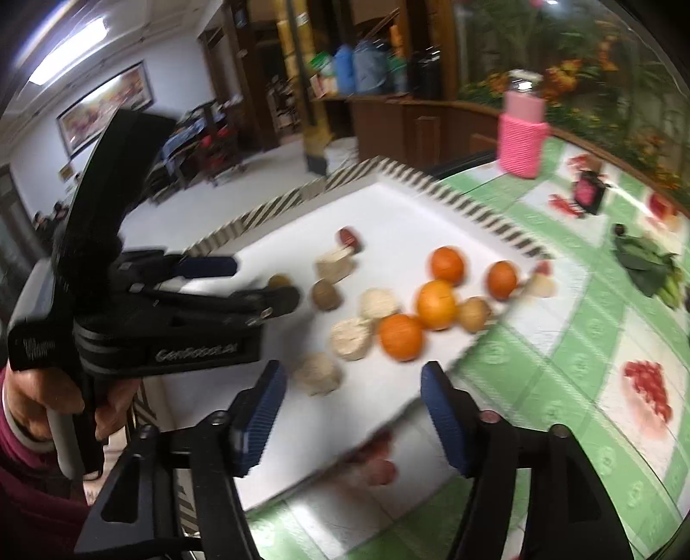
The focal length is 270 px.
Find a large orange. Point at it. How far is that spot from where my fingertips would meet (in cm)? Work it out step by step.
Where the fingertips would meet: pixel (354, 369), depth ≈ 12.9 cm
Large orange: pixel (437, 308), depth ≈ 16.9 cm
Forward = object depth − fingertip depth = 16.9 − 12.9 = 4.0 cm
Right of the fingertips ≈ 5.5 cm
Down from the fingertips ≈ -2.9 cm
Distance = √(forward² + right² + down²) = √(4.0² + 5.5² + (-2.9)²) = 7.4 cm
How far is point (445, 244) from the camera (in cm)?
24.1
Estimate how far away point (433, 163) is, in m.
1.327
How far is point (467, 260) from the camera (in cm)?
22.5
